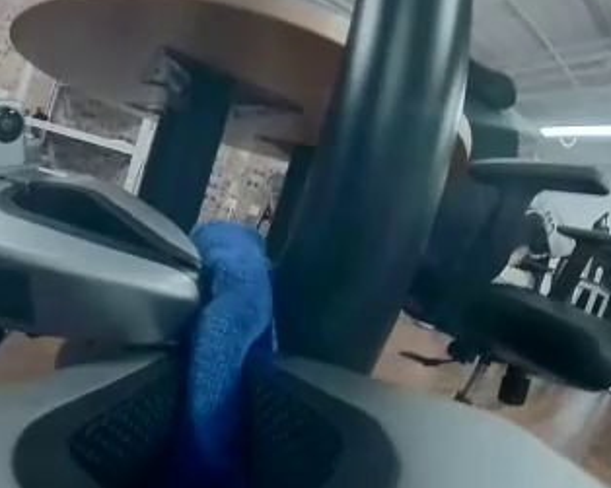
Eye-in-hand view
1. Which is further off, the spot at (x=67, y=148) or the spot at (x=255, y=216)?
spot at (x=255, y=216)
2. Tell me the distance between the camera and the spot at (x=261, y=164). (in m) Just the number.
2.79
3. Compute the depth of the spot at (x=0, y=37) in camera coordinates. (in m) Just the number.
1.29
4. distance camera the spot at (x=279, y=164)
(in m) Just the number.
2.87
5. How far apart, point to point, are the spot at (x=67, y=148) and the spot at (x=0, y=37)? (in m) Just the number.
1.33
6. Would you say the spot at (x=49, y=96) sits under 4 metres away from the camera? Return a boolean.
True
